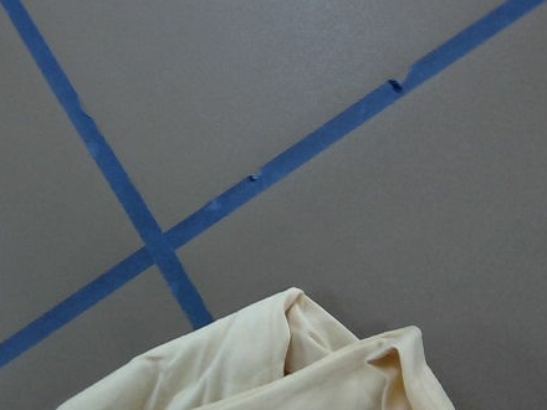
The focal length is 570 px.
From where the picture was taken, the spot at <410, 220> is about 24.3 cm away.
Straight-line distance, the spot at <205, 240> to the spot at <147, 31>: 11.4 cm.
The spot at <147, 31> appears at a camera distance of 29.1 cm.
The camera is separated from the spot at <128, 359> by 24.5 cm.
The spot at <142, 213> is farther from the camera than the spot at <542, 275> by 3.5 cm.
